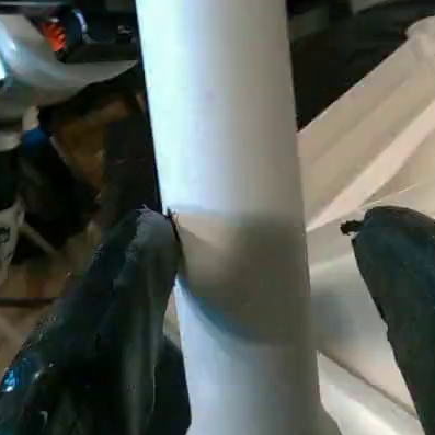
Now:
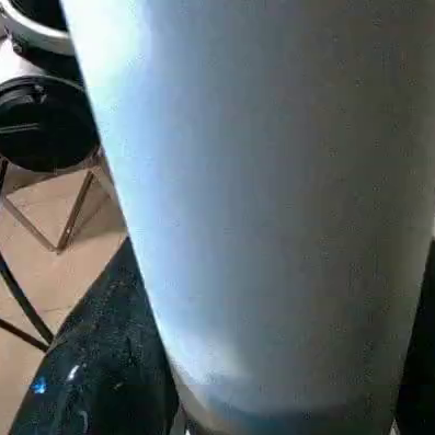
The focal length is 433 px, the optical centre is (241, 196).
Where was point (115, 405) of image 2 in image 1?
on the gripper
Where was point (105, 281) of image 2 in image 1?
on the gripper
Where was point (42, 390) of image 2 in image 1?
on the gripper
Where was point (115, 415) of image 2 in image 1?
on the gripper
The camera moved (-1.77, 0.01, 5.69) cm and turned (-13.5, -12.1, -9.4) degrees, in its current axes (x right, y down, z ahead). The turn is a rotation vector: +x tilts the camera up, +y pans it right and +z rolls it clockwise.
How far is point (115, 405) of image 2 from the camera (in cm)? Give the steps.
In image 1: it moves with the camera, so can't triangulate
Depth ≈ 6.2 cm
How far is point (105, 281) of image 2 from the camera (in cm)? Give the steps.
In image 1: it moves with the camera, so can't triangulate
Depth ≈ 7.4 cm
